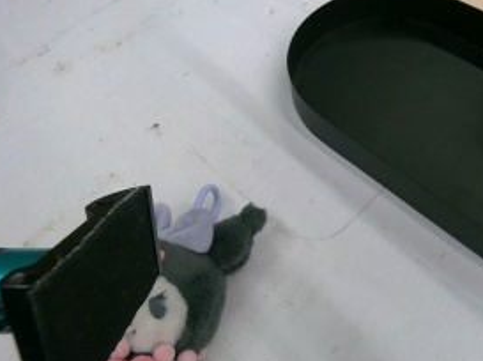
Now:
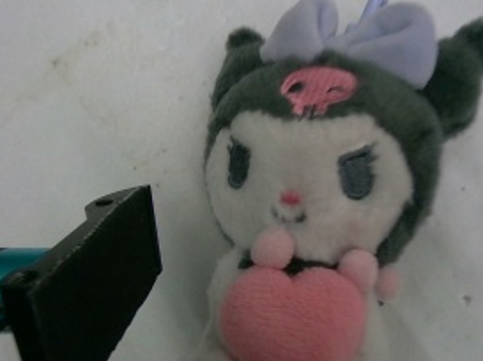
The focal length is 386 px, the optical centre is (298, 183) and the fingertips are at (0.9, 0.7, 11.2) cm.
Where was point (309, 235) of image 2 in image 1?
[137, 339]
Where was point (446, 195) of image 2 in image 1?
[256, 301]
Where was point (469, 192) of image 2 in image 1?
[269, 297]
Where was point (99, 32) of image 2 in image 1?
[54, 221]
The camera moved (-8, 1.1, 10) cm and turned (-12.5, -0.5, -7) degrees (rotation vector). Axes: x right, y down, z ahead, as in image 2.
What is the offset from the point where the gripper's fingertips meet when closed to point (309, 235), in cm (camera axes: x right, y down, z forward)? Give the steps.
In image 1: (137, 339)
Lens distortion: small
Corrected for the turn = (137, 339) rotated by (12.5, 0.5, 7) degrees = (138, 229)
Disparity in x = 138 - 309 = -171 px
Pixels from centre = 138 - 298 = -160 px
Depth = (focal length * move right - pixels from centre * move ahead) / disparity = (386 * (-8) - (-160) * 10) / (-171) = (-3088 - (-1600)) / (-171) = -1488 / (-171) = 8.7 cm
Right of the camera = (x - centre x) * depth / focal length = (309 - 298) * 8.7 / 386 = 0.2 cm
Down from the camera = (y - centre y) * depth / focal length = (235 - 183) * 8.7 / 386 = 1.2 cm
From the fingertips = (right, down, depth) - fingertips = (0.2, 1.2, 8.7) - (0.9, 0.7, 11.2) = (-0.7, 0.5, -2.5) cm
Is that point where the fingertips would close? maybe
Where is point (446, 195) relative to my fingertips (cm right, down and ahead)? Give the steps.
In image 1: (256, 301)
Lens distortion: small
Corrected for the turn = (256, 301) rotated by (12.5, 0.5, 7) degrees = (253, 208)
Disparity in x = 253 - 446 = -193 px
Pixels from centre = 253 - 298 = -45 px
Depth = (focal length * move right - pixels from centre * move ahead) / disparity = (386 * (-8) - (-45) * 10) / (-193) = (-3088 - (-450)) / (-193) = -2638 / (-193) = 13.7 cm
Right of the camera = (x - centre x) * depth / focal length = (446 - 298) * 13.7 / 386 = 5.3 cm
Down from the camera = (y - centre y) * depth / focal length = (195 - 183) * 13.7 / 386 = 0.4 cm
From the fingertips = (right, down, depth) - fingertips = (5.3, 0.4, 13.7) - (0.9, 0.7, 11.2) = (4.4, -0.3, 2.5) cm
Is that point where the fingertips would close? no
